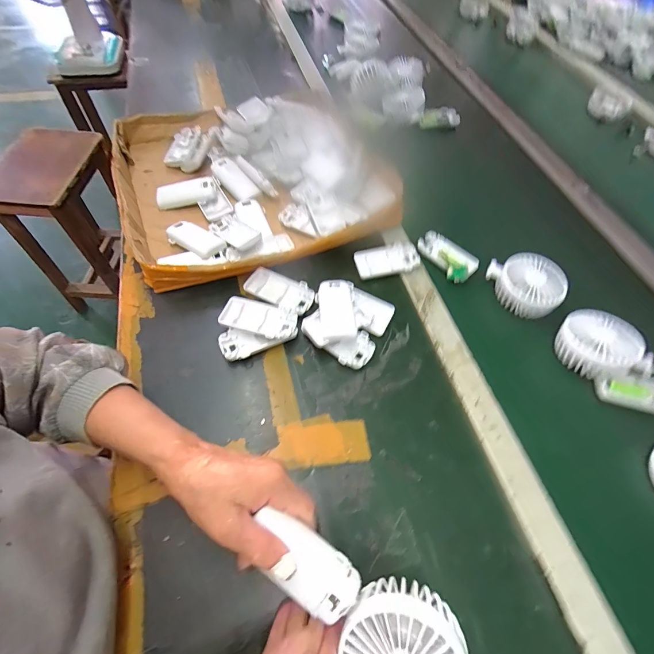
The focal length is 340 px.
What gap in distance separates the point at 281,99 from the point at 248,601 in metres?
0.759

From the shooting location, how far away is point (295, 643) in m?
0.243

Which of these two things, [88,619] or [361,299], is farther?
[361,299]

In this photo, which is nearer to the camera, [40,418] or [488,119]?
[40,418]

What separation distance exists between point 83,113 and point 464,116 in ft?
4.971

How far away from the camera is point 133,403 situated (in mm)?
304

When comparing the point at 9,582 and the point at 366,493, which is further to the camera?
the point at 366,493

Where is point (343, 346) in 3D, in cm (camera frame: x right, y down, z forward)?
(2.1, 2.5, 44.2)

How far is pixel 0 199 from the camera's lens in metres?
0.804

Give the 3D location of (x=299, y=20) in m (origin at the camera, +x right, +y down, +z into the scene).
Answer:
(-0.088, -0.965, 1.082)

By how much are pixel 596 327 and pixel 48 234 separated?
1507 millimetres

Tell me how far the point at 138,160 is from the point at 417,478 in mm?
662

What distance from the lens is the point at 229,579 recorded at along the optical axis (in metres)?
0.317

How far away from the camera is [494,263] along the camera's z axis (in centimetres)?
52.5

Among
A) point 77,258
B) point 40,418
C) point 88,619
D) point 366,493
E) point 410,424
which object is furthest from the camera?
point 77,258

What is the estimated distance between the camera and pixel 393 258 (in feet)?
1.750

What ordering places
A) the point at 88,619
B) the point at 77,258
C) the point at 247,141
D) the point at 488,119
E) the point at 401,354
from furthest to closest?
1. the point at 77,258
2. the point at 488,119
3. the point at 247,141
4. the point at 401,354
5. the point at 88,619

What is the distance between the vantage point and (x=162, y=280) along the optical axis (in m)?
0.447

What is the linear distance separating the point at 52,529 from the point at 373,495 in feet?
0.900

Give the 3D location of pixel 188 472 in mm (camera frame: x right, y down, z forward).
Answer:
(-107, 112, 265)

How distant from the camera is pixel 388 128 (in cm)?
74.1

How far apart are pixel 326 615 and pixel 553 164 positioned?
898 millimetres

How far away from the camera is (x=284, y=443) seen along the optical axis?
385 mm
